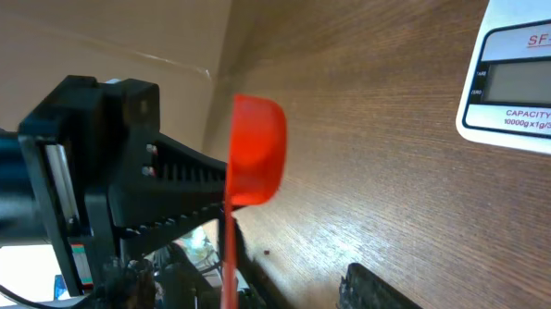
Prompt: Hit the display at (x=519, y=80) from its right side, as seen in the image: would it move toward the picture's middle?
A: no
B: yes
Response: B

Prompt: Which edge of the image, right or left, is the gripper closer to than the display is?
A: right
B: left
Response: B

